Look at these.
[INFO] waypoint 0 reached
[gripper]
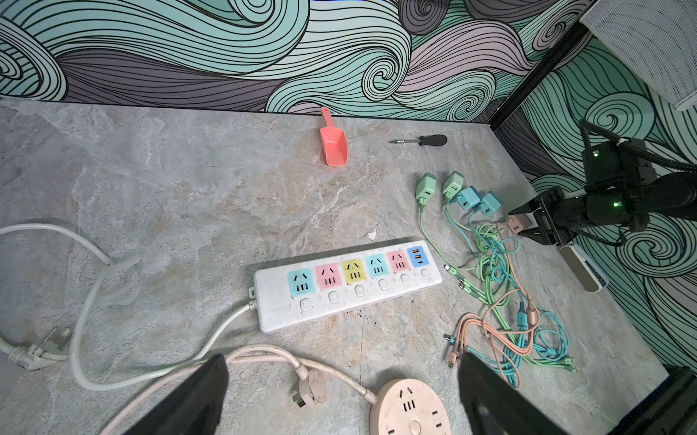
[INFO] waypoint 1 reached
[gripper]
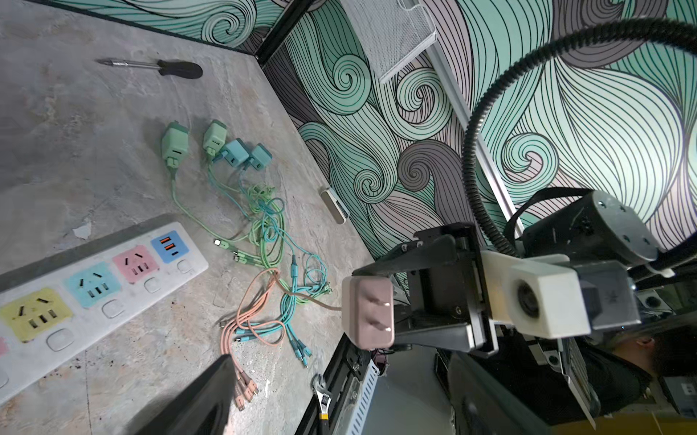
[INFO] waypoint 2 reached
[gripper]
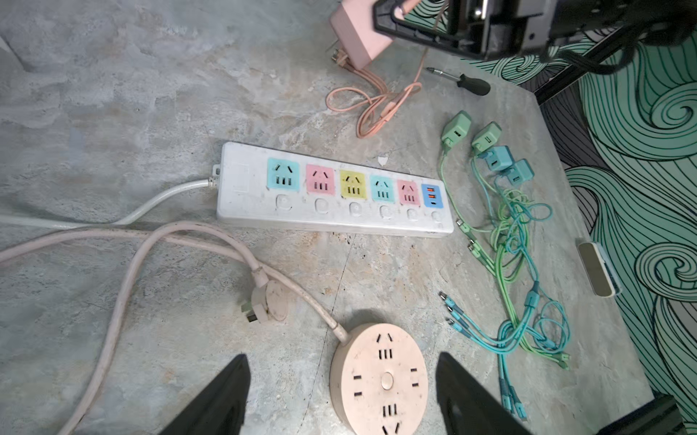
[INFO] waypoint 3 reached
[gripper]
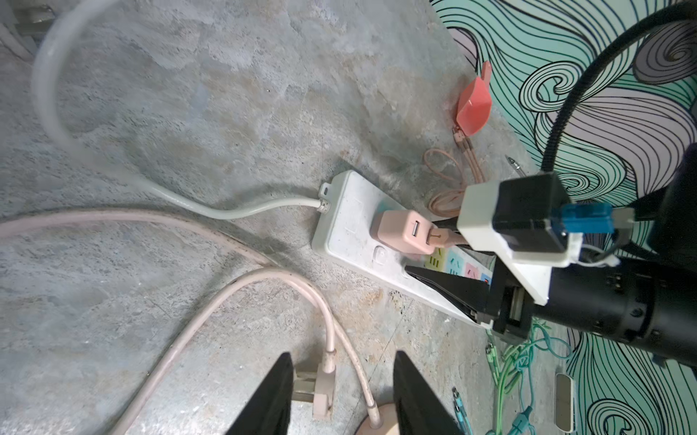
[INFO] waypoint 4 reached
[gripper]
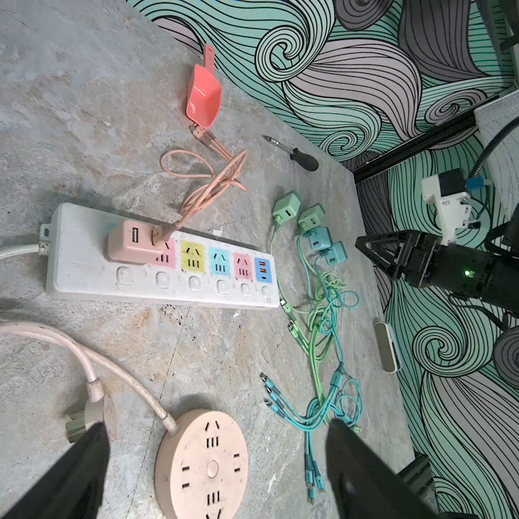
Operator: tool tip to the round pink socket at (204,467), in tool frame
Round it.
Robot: Left: 1 centimetre, down: 21 centimetres, forward: 11 centimetres
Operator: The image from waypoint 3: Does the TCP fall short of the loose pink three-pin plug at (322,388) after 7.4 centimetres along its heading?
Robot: No
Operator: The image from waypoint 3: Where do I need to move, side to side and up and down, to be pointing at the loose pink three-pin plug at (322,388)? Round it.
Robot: Left: 1 centimetre, down: 10 centimetres
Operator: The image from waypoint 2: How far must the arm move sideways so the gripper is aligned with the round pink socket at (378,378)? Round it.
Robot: Right: 4 centimetres
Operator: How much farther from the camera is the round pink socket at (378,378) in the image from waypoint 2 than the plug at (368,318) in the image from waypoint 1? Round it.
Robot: 8 centimetres
